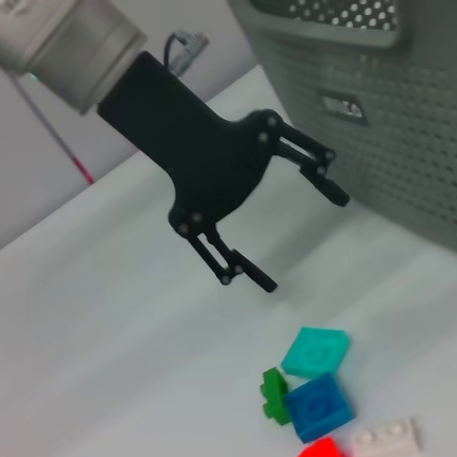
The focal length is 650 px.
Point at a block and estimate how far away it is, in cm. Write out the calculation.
Pixel: (316, 349)
Edges: (290, 345), (343, 359)
Size in the image = √((343 - 290)² + (359 - 345)²) = 55 px
Physical size ≈ 3.5 cm
Depth = focal length · physical size / size in the image = 650 · 3.5 / 55 = 41.4 cm
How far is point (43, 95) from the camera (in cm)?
77.8
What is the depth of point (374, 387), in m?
0.36
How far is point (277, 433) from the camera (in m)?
0.38
